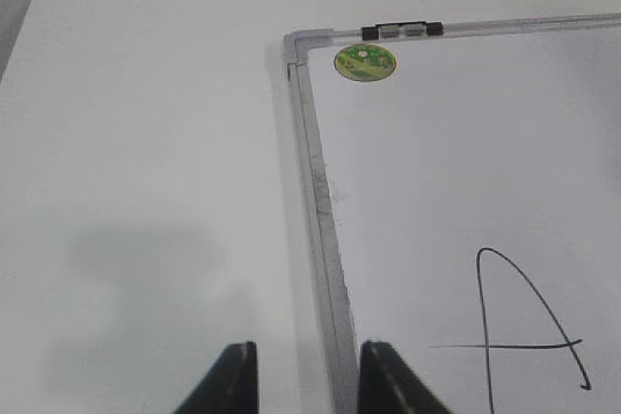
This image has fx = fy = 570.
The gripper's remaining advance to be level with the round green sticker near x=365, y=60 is 44 cm.
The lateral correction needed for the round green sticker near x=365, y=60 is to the right.
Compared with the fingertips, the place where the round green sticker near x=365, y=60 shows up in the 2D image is higher.
